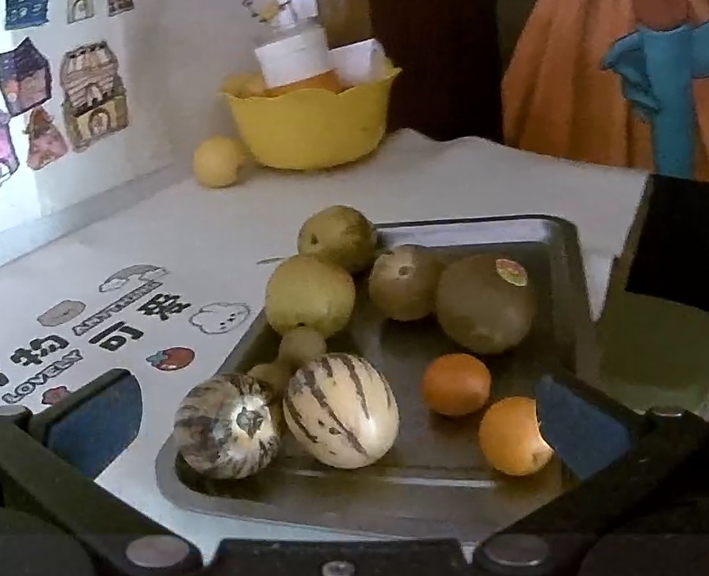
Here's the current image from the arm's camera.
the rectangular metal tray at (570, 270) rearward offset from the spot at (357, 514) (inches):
4.9
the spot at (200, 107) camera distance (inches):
26.9
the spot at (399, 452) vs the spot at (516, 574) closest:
spot at (516, 574)
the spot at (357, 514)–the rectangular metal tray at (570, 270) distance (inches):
8.3
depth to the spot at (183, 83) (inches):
25.7
